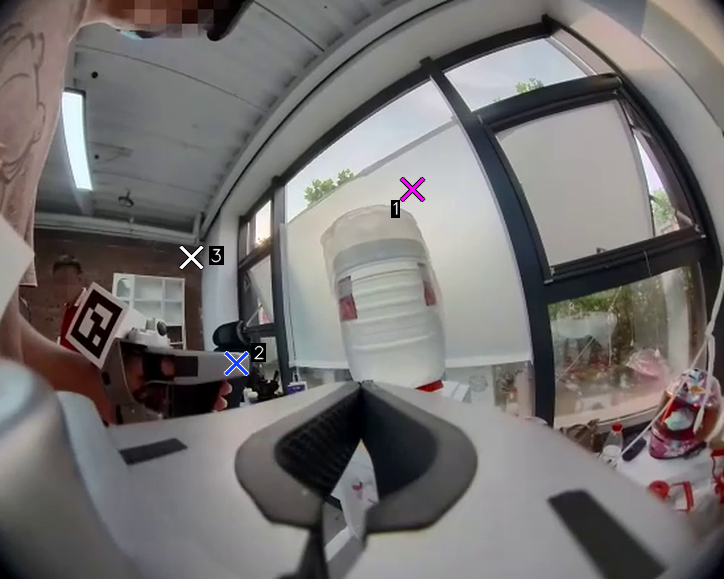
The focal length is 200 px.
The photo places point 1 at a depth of 1.00 meters.
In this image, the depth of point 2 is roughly 0.18 meters.
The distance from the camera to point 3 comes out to 2.59 meters.
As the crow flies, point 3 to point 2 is 3.57 meters.
